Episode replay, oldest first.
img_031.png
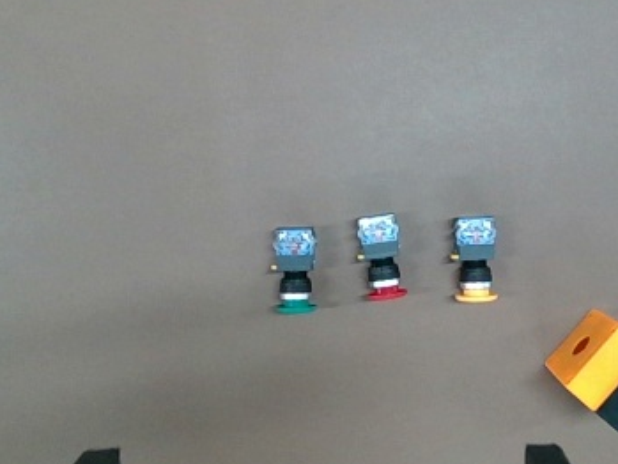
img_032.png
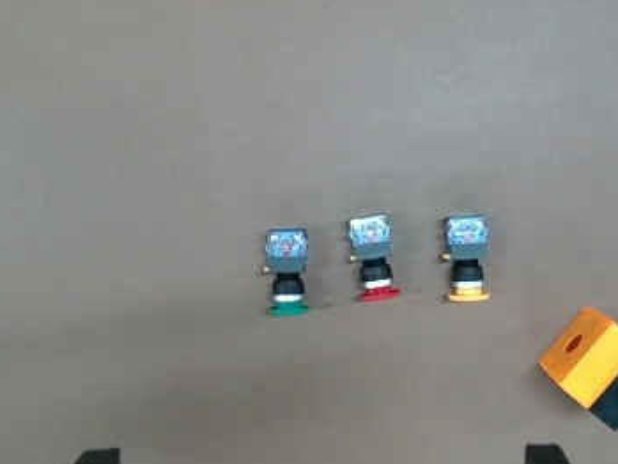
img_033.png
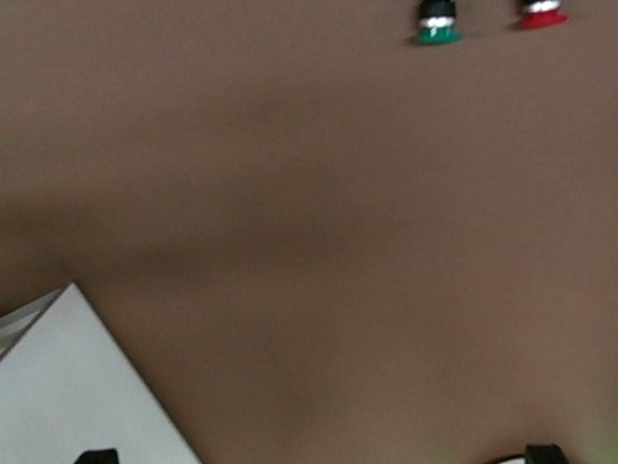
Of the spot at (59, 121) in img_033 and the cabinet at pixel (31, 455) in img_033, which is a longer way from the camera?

the spot at (59, 121) in img_033

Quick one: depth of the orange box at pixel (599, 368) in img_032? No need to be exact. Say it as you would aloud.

fifty-six centimetres

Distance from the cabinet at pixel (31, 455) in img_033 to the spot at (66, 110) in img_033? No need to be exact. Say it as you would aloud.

twenty-eight centimetres

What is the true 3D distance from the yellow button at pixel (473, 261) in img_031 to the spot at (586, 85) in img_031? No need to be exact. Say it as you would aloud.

twenty centimetres

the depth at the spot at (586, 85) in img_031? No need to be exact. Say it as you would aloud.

sixty-one centimetres

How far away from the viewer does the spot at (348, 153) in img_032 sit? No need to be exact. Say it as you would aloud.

sixty-four centimetres

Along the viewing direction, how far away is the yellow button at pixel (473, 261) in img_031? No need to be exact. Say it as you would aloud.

sixty-one centimetres

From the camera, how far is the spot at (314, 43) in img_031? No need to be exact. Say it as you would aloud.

sixty-three centimetres

